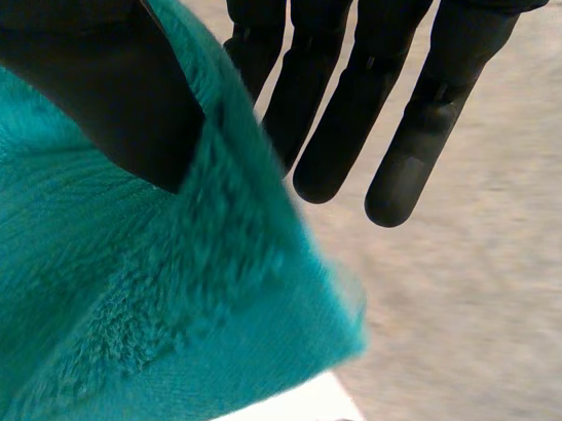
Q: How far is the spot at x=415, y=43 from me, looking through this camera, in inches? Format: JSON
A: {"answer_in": 24}
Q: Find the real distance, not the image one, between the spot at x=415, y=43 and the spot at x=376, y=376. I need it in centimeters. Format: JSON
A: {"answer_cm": 52}
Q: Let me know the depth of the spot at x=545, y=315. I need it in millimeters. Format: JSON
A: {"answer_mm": 574}
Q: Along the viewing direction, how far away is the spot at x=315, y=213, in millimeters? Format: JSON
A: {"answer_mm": 665}
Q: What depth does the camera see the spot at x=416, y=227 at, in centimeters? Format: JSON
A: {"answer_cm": 62}
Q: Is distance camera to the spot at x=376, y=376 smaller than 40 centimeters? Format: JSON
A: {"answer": false}
